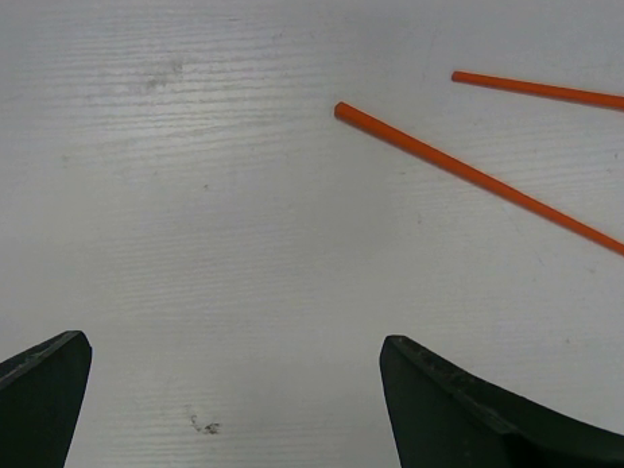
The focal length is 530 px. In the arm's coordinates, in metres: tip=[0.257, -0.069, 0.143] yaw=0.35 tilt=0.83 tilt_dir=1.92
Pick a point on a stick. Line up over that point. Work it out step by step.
Stick: at (344, 111)
Spot straight below the gripper: (244, 304)
Error right in the picture: about 0.050 m
Error up in the picture: about 0.099 m
Picture right, in the arm's axes = (cos(yaw), sin(yaw)) = (cos(0.35), sin(0.35)) = (0.939, 0.343)
Picture up, in the arm's axes = (-sin(yaw), cos(yaw)) = (-0.343, 0.939)
Move = error right * picture right + error up * picture up = 0.050 * (0.939, 0.343) + 0.099 * (-0.343, 0.939) = (0.013, 0.110) m
Target = tip + move = (0.257, -0.069) + (0.013, 0.110) = (0.270, 0.041) m
Length of the move = sqrt(0.013^2 + 0.110^2) = 0.111 m
Lined up before the move (within 0.02 m)? 0.111 >= 0.02, so no
